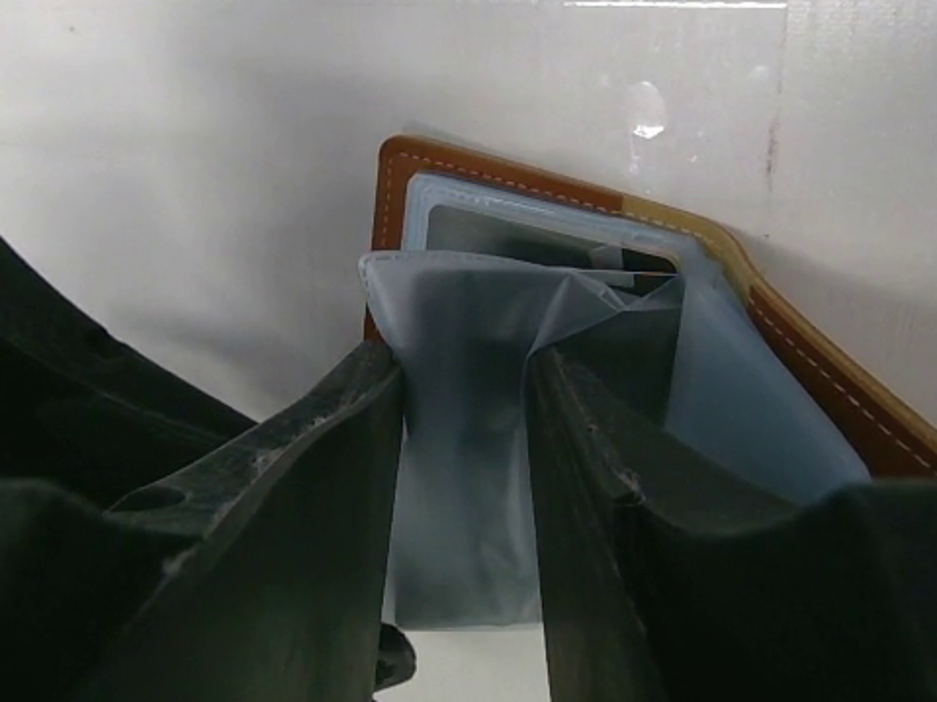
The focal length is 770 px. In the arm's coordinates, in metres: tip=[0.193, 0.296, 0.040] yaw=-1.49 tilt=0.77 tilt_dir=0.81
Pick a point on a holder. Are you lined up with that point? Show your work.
Holder: at (836, 392)
Spot straight below the gripper: (465, 361)
Gap right in the picture ≈ 0.063 m
Gap up in the picture ≈ 0.001 m
Picture right, in the arm's axes = (cos(yaw), sin(yaw)) = (cos(-1.49), sin(-1.49)) = (0.081, -0.997)
Picture up, in the arm's axes = (-sin(yaw), cos(yaw)) = (0.997, 0.081)
Move = gap right × picture right + gap up × picture up = 0.063 × (0.081, -0.997) + 0.001 × (0.997, 0.081) = (0.006, -0.063) m
New position = tip + move = (0.193, 0.296) + (0.006, -0.063) = (0.199, 0.233) m
Length of the move = √(0.006² + (-0.063)²) = 0.063 m
Lined up (within 0.02 m)? 0.063 ≥ 0.02, so no
